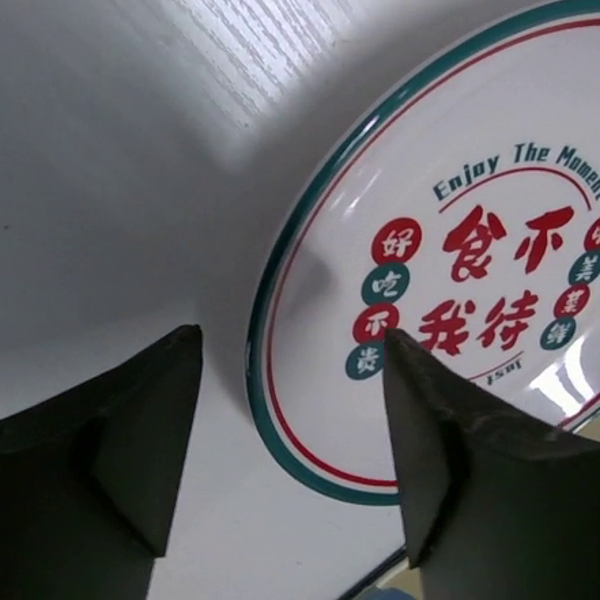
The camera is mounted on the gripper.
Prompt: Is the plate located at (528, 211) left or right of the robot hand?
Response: Right

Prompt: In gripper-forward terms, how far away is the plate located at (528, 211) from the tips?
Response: 5.9 centimeters

